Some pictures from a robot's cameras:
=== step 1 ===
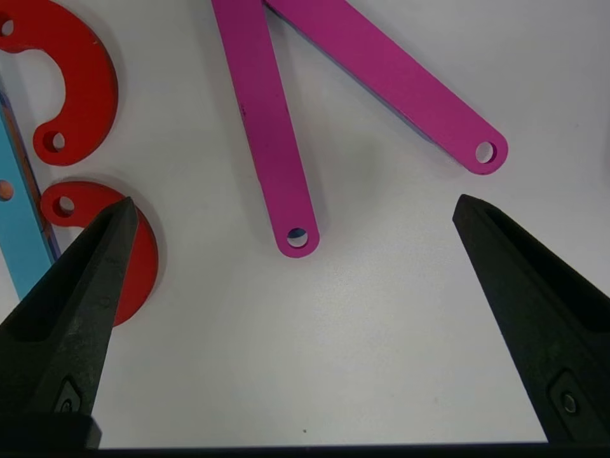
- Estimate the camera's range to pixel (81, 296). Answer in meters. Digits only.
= 0.079
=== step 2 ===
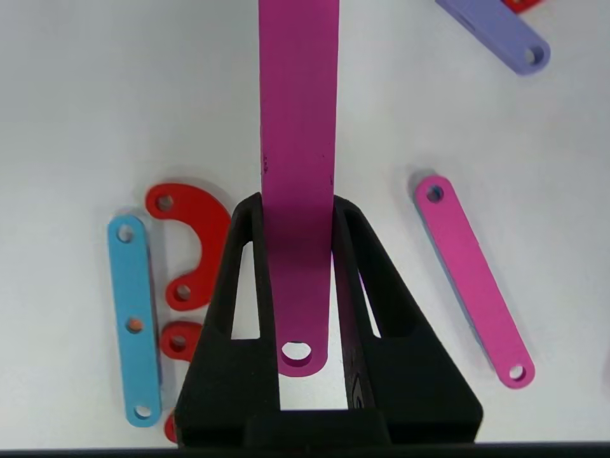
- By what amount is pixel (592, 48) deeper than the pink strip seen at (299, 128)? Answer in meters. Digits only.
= 0.125
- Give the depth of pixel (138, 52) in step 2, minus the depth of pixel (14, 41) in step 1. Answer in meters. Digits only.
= 0.053
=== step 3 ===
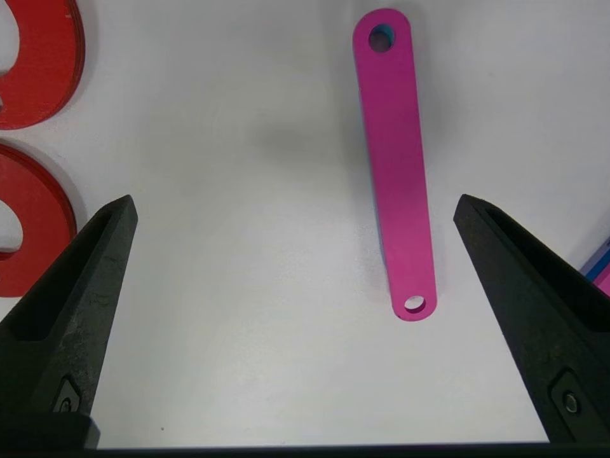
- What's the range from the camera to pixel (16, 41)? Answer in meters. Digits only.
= 0.142
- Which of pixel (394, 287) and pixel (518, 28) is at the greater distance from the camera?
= pixel (394, 287)
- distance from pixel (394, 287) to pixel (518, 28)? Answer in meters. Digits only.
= 0.111
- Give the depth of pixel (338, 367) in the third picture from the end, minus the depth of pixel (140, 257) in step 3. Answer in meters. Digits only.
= 0.029
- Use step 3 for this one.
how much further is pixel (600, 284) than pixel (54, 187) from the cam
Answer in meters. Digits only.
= 0.033
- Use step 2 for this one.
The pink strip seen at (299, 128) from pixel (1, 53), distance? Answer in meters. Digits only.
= 0.202
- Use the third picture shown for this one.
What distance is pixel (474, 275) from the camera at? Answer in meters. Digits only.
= 0.201
